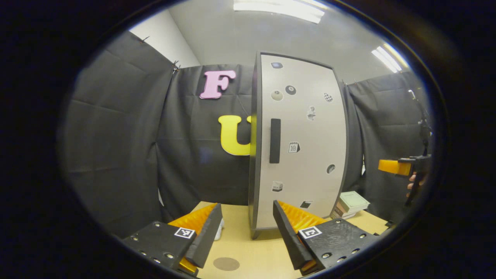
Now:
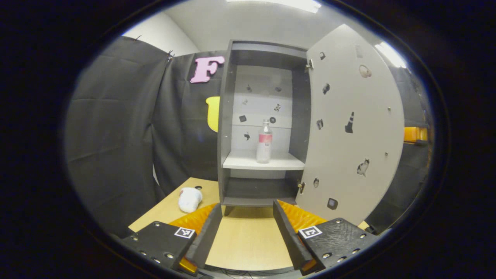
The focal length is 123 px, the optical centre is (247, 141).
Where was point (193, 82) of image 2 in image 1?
[203, 98]
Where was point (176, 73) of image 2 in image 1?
[182, 87]
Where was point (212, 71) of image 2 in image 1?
[223, 86]
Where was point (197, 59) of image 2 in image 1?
[206, 72]
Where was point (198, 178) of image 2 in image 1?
[211, 202]
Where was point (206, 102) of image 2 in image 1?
[218, 121]
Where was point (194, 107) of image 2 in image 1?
[204, 126]
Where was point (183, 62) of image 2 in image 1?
[190, 74]
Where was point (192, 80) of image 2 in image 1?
[202, 96]
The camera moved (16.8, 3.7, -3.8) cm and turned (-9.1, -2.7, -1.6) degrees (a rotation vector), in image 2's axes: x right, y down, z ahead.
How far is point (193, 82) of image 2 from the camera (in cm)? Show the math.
Match in image 1: (203, 98)
Lens distortion: too large to triangulate
Depth by eye: about 92.2 cm
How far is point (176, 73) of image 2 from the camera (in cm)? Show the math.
Match in image 1: (182, 87)
Lens distortion: too large to triangulate
Depth by eye: about 89.1 cm
